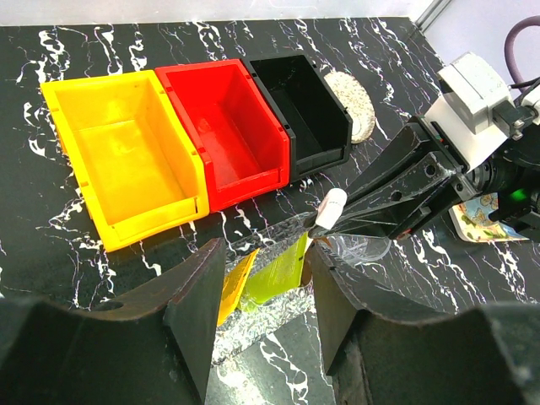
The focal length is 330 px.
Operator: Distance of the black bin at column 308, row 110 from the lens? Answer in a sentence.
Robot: The depth is 53.7 cm.
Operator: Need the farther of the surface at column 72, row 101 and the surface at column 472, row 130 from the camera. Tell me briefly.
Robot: Probably the surface at column 72, row 101.
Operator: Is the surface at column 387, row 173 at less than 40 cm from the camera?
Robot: yes
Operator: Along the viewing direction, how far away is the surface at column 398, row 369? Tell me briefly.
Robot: Close to 5.6 cm.
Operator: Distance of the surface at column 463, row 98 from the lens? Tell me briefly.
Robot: About 20.5 cm from the camera.
